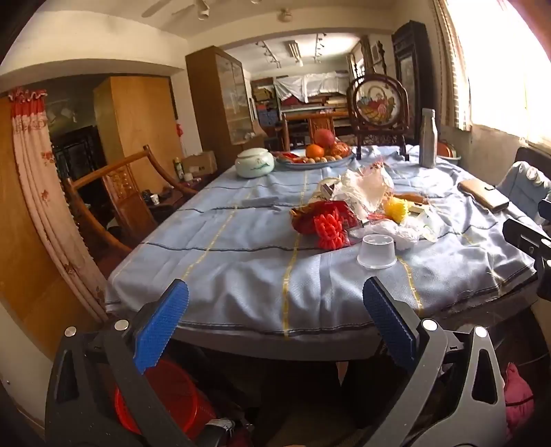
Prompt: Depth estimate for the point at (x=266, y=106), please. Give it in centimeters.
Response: Depth: 456.0 centimeters.

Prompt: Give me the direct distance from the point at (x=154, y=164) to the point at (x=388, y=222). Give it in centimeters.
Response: approx 110.6 centimeters

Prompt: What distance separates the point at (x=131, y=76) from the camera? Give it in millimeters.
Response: 1427 millimeters.

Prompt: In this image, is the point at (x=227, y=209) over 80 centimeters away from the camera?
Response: no

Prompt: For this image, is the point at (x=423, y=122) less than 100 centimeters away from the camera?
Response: yes

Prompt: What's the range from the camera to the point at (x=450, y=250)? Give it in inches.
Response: It's 9.1 inches away.

